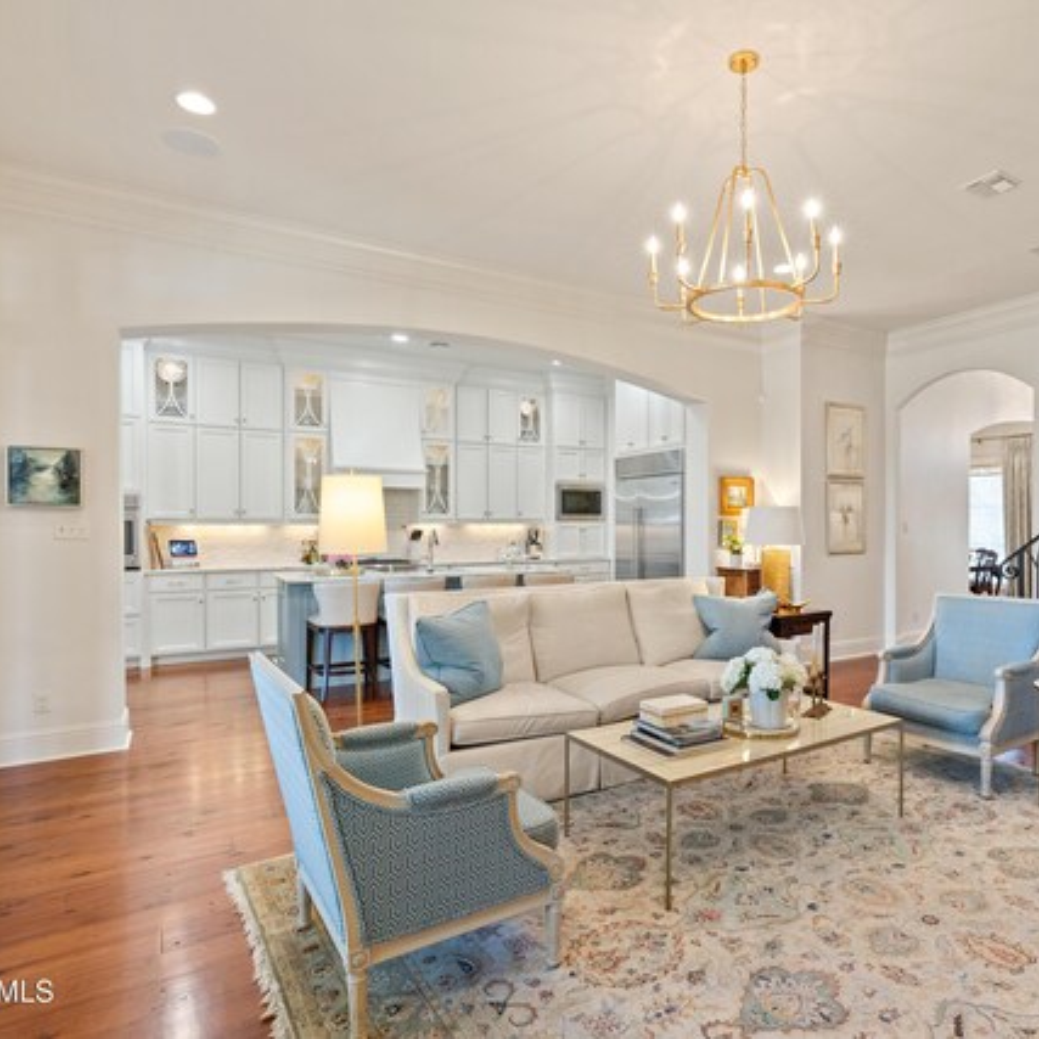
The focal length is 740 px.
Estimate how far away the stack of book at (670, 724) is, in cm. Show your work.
Edge pixels: (627, 735), (723, 722)
True span: about 39.0 cm
Span in the image = sqrt((723 - 627)^2 + (735 - 722)^2) = 97 px
Distance from the camera = focal length * true span / span in the image = 740 * 39.0 / 97 = 297.5 cm
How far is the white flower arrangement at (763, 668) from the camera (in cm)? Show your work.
Edge pixels: (721, 673), (807, 677)
True span: about 36.4 cm
Span in the image = sqrt((807 - 721)^2 + (677 - 673)^2) = 86 px
Distance from the camera = focal length * true span / span in the image = 740 * 36.4 / 86 = 313.2 cm
